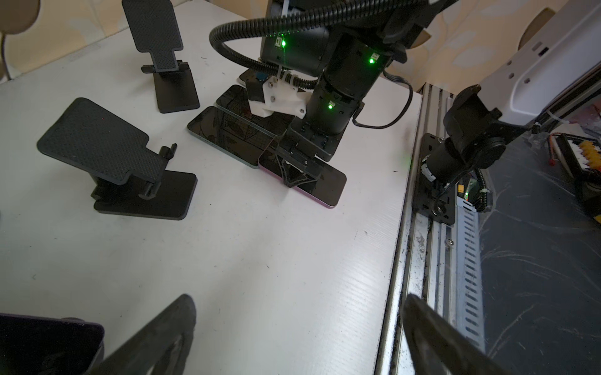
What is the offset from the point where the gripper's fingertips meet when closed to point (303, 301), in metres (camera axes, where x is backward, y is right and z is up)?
(-0.173, 0.005, -0.085)

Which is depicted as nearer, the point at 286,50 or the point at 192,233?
the point at 286,50

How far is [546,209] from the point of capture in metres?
0.409

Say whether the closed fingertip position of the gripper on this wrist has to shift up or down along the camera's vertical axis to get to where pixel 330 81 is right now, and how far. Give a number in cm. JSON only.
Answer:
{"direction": "up", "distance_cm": 15.3}

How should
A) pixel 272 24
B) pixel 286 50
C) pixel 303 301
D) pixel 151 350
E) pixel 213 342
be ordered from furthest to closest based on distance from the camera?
pixel 303 301 → pixel 213 342 → pixel 286 50 → pixel 272 24 → pixel 151 350

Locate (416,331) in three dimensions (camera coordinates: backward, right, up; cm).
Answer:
(-8.3, 4.6, -5.3)

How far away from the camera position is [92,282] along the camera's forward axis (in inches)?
9.49

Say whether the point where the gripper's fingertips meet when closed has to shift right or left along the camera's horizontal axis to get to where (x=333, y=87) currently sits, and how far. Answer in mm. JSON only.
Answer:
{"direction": "right", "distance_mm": 36}

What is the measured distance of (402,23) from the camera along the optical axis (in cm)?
15.2

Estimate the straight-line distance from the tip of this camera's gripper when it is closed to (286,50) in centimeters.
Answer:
18.2

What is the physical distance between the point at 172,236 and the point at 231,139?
172 millimetres

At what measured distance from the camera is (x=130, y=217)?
0.929 ft

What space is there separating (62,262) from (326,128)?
0.347m

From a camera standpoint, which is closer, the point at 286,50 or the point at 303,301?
the point at 286,50

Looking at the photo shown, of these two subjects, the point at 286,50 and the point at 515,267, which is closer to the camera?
the point at 286,50

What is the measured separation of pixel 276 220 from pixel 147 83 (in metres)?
0.369

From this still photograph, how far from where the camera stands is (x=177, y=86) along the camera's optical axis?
1.345 ft

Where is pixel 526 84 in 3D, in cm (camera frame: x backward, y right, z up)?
(-23.8, 25.7, 10.9)

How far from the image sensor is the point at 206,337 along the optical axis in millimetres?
233

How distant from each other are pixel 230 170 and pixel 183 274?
156mm

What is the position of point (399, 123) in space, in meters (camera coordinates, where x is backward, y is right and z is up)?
(-0.477, 0.226, 0.135)

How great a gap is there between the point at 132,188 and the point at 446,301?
46.6 centimetres

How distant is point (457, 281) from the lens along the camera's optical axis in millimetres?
309

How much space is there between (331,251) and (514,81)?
0.970 ft

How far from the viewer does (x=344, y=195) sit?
1.170 feet

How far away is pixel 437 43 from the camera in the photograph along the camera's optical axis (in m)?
0.523

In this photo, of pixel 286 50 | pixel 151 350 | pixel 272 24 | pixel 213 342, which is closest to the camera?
pixel 151 350
